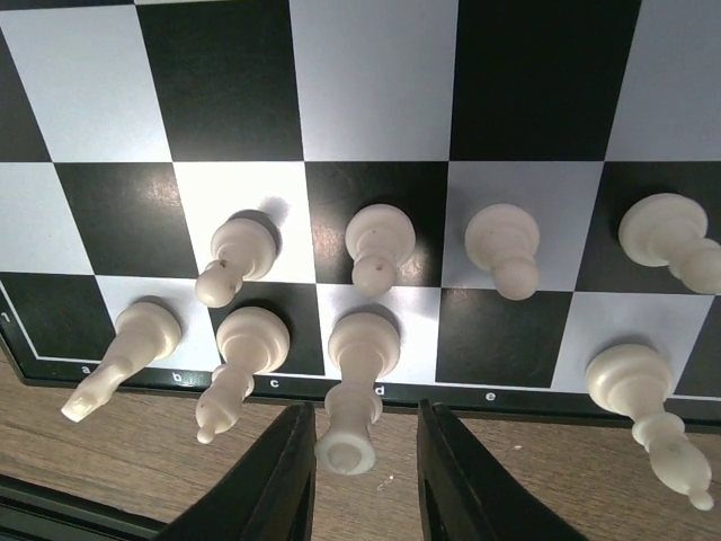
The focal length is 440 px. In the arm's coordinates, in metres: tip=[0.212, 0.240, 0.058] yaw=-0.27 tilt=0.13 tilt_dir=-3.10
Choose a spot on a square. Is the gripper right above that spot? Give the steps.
Square: at (554, 191)
Going straight down, the gripper lands at: (365, 429)
Gap right in the picture ≈ 0.037 m
Gap up in the picture ≈ 0.046 m
Picture right, in the arm's axes = (cos(yaw), sin(yaw)) = (cos(-0.27), sin(-0.27)) = (0.964, -0.267)
Picture up, in the arm's axes = (-sin(yaw), cos(yaw)) = (0.267, 0.964)
Move = gap right · picture right + gap up · picture up = 0.037 · (0.964, -0.267) + 0.046 · (0.267, 0.964) = (0.048, 0.034) m
Target = tip + move = (0.212, 0.240) + (0.048, 0.034) = (0.260, 0.274) m
Length of the move = √(0.048² + 0.034²) = 0.059 m
Lined up (within 0.02 m)? 0.059 ≥ 0.02, so no
